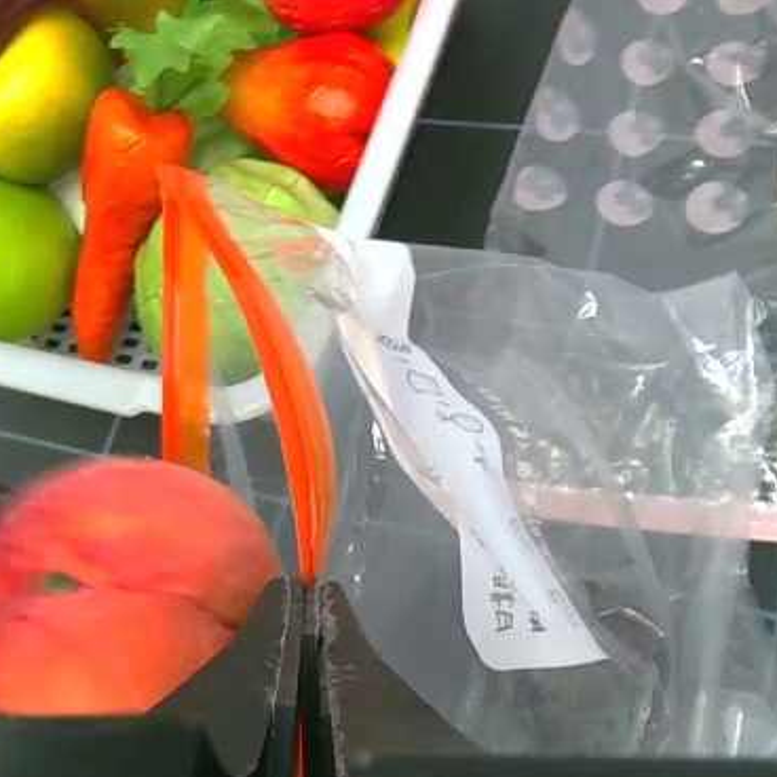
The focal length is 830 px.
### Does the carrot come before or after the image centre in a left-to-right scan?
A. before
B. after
A

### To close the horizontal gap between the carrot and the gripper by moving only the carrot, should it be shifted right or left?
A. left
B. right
B

